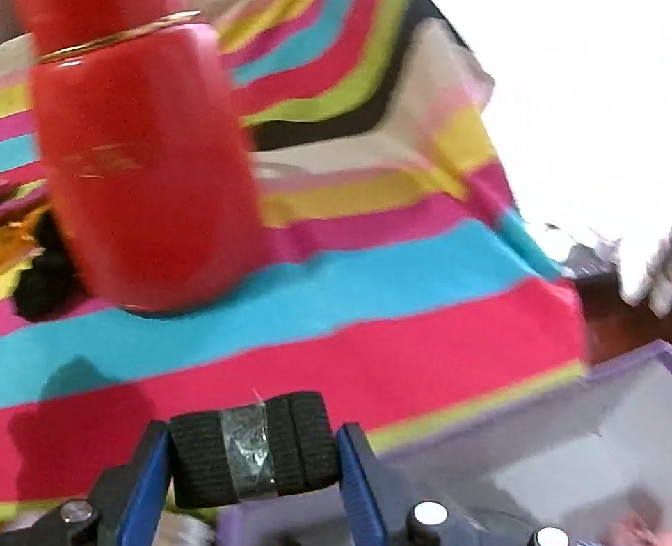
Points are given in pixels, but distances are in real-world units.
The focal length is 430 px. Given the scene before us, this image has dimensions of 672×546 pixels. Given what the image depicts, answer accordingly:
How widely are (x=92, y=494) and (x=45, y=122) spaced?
0.633ft

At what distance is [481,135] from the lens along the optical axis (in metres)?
0.331

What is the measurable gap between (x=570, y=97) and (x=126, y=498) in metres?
1.024

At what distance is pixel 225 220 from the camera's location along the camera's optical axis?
24.1 centimetres

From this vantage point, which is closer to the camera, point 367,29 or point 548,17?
point 367,29

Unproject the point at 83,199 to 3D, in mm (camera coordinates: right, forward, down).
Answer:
(-130, 196, -43)

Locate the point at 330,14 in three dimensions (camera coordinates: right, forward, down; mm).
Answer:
(9, 485, -335)

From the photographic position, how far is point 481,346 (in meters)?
0.245

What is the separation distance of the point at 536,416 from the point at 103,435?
240mm

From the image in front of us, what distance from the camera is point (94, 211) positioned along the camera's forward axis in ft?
0.660

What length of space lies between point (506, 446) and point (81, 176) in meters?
0.263

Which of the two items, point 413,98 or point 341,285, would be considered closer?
point 341,285

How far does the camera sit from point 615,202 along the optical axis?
1.053 metres

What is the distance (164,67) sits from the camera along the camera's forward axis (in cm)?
17.8

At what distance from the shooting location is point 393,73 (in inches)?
15.59

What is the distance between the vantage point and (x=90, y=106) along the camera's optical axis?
0.170 metres
